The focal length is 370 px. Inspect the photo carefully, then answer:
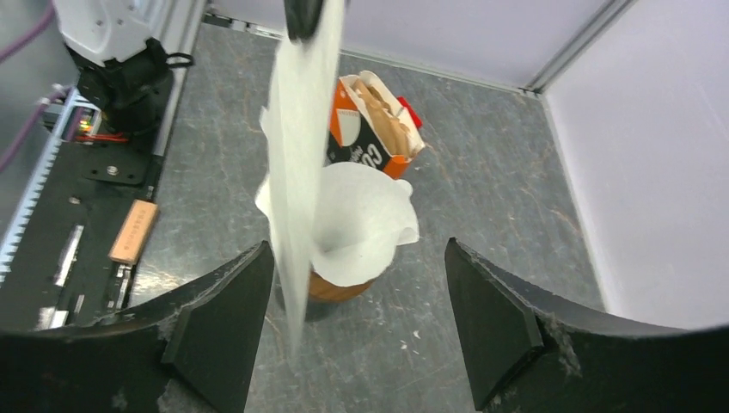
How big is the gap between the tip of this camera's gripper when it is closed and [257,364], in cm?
34.2

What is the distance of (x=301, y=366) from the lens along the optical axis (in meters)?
0.44

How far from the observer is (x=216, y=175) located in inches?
20.11

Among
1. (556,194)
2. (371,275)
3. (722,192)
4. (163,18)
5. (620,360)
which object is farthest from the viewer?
(556,194)

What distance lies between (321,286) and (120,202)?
0.29 m

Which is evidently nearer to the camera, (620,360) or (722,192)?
(620,360)

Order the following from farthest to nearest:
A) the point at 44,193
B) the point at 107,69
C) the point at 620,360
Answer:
the point at 44,193
the point at 107,69
the point at 620,360

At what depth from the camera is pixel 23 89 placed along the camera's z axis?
0.48 meters

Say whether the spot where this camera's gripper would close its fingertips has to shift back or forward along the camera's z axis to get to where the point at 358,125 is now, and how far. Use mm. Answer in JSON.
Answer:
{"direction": "forward", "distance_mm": 335}

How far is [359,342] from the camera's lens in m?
0.47

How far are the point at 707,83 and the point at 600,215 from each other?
24.8 cm

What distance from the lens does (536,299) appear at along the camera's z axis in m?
0.09

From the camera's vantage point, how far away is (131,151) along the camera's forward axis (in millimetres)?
478

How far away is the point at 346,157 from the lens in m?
0.53

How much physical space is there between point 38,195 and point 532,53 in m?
0.89

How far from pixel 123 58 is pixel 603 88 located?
2.565 ft

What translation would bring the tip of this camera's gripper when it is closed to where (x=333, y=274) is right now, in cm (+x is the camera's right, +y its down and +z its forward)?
(-2.1, 3.4, 13.7)

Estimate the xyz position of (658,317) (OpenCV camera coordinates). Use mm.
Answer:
(459, 170, 572)

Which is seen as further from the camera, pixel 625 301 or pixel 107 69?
pixel 625 301

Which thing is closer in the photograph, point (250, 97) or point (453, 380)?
point (453, 380)

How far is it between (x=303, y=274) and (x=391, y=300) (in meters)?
0.41

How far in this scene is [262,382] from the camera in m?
0.42

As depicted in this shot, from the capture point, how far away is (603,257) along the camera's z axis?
2.145ft

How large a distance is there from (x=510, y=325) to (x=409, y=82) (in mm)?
682

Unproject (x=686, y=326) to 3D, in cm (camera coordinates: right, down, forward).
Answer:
(46.3, 17.0, 52.7)

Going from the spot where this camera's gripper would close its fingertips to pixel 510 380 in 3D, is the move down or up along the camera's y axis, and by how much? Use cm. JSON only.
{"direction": "down", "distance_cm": 2.4}

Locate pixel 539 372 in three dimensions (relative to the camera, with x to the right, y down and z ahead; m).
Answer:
(0.035, 0.032, 0.072)
